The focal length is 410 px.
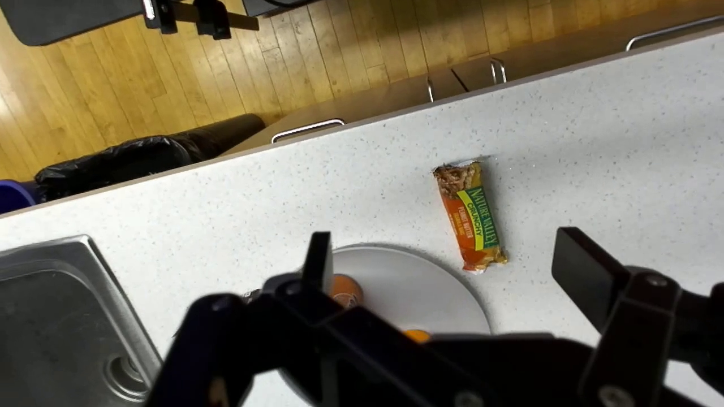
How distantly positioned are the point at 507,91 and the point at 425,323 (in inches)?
10.57

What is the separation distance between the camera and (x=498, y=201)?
1.364 ft

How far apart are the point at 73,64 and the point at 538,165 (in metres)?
1.508

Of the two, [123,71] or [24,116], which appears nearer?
[123,71]

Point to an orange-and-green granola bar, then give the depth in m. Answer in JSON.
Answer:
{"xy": [469, 217], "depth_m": 0.399}

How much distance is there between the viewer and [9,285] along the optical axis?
0.715 metres

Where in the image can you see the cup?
(416,335)

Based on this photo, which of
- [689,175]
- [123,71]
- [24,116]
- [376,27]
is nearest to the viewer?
[689,175]

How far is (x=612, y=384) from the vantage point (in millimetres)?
71

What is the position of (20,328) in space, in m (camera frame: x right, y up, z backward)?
(-0.628, -0.236, -0.750)

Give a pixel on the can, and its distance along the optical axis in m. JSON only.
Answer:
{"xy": [346, 289], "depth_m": 0.459}

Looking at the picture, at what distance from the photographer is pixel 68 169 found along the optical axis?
881mm

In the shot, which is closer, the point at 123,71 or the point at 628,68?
the point at 628,68

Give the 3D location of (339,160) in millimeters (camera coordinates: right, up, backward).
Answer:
(-27, 39, -421)

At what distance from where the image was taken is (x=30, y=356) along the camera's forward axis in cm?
77.4

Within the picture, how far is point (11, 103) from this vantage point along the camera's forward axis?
4.656 ft

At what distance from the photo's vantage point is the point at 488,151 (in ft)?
1.307

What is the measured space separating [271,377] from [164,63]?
1118mm

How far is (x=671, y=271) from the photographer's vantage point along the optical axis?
41.8 centimetres

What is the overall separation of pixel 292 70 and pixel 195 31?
31.2 cm
